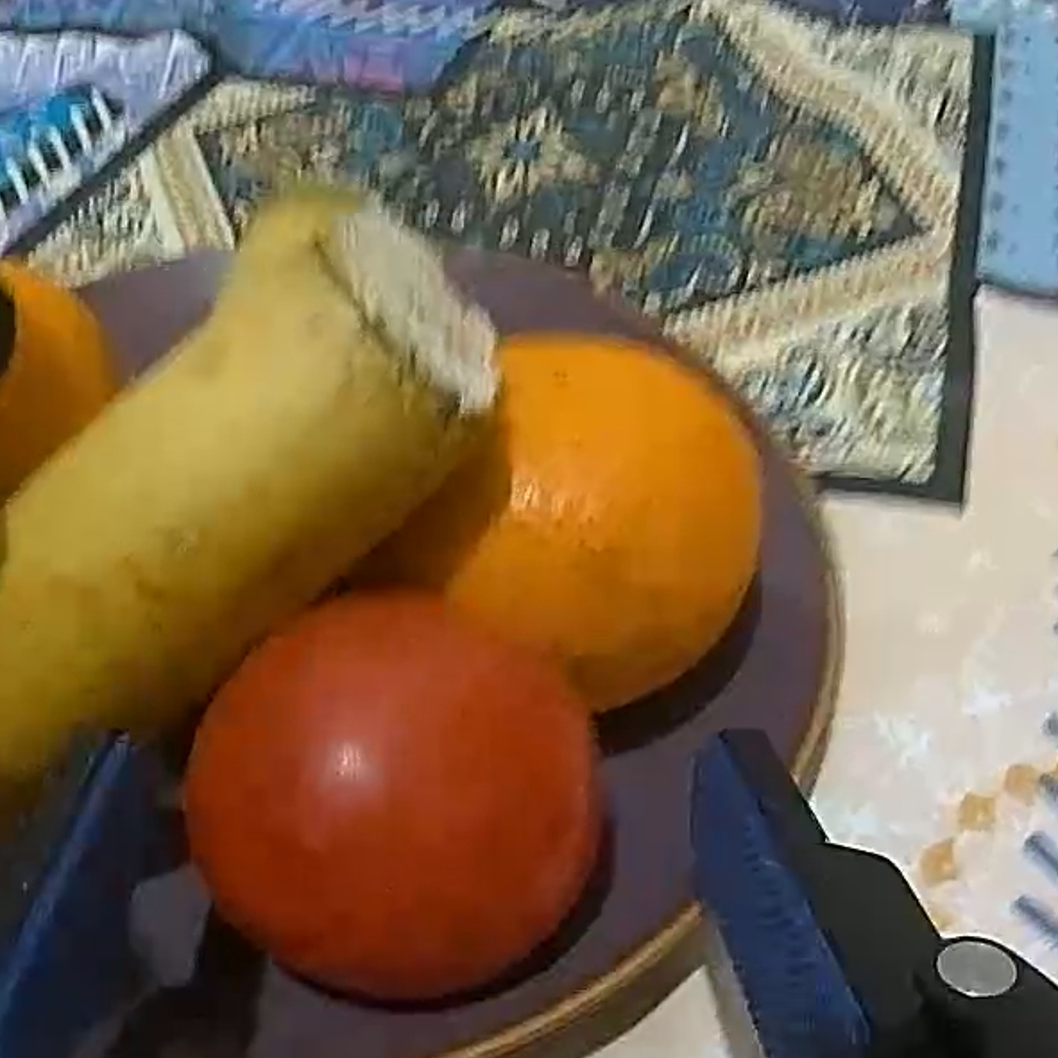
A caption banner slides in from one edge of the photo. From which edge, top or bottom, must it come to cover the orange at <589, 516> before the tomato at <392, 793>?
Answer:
Top
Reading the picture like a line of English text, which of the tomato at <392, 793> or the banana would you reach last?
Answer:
The tomato
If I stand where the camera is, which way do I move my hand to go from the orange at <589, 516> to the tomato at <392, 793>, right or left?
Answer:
Left
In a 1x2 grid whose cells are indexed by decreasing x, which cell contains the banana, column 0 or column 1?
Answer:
Column 1
